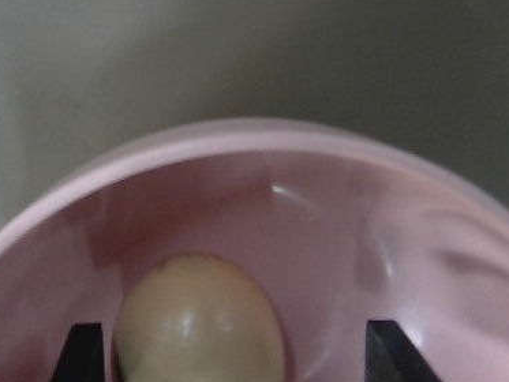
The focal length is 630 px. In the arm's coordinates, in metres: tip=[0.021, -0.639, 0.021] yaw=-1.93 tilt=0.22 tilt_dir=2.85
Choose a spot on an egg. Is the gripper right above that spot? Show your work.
Egg: pixel (198, 348)
Going straight down, the gripper lands at: (231, 352)
Error right in the image ≈ -0.009 m
Error up in the image ≈ 0.017 m
Image right, in the arm's axes = (cos(yaw), sin(yaw)) = (cos(-1.93), sin(-1.93)) = (-0.352, -0.936)
Image up, in the arm's axes = (-sin(yaw), cos(yaw)) = (0.936, -0.352)
Move = error right × image right + error up × image up = -0.009 × (-0.352, -0.936) + 0.017 × (0.936, -0.352) = (0.019, 0.002) m
Goal = tip + move = (0.021, -0.639) + (0.019, 0.002) = (0.040, -0.637) m
Distance to move = √(0.019² + 0.002²) = 0.019 m
Lined up (within 0.02 m)? 0.019 < 0.02, so yes
